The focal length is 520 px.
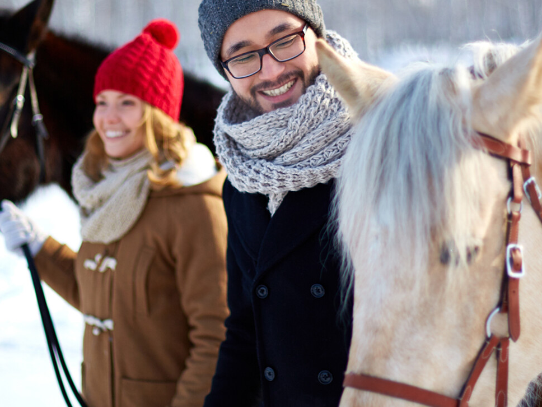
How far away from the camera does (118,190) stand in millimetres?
2028

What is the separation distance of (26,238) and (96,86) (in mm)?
770

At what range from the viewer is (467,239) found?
910mm

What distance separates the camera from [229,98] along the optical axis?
177cm

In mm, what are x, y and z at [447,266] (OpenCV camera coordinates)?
(308, 110, 914)

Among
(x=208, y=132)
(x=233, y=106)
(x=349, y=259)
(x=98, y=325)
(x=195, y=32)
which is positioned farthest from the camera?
(x=195, y=32)

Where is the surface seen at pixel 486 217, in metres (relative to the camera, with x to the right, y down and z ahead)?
(0.38, 0.02, 0.93)

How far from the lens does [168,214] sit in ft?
6.41

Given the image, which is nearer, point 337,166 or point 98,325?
point 337,166

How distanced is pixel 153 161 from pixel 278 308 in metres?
0.93

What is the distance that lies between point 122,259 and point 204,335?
44 centimetres

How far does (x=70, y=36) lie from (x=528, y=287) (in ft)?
9.36

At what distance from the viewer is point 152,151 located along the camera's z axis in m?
2.10

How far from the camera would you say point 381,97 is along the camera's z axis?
1077 mm

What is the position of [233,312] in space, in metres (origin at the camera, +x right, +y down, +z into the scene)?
(-0.12, 0.35, 1.69)

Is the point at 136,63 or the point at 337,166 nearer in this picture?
the point at 337,166

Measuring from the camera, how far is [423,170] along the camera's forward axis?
914 millimetres

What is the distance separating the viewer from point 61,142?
2.88 meters

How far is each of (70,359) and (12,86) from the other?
233 cm

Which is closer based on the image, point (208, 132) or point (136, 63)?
point (136, 63)

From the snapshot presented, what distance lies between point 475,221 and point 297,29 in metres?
0.81

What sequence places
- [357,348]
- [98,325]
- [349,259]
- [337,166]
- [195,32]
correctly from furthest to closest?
[195,32], [98,325], [337,166], [349,259], [357,348]

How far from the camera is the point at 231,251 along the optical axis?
5.62 feet
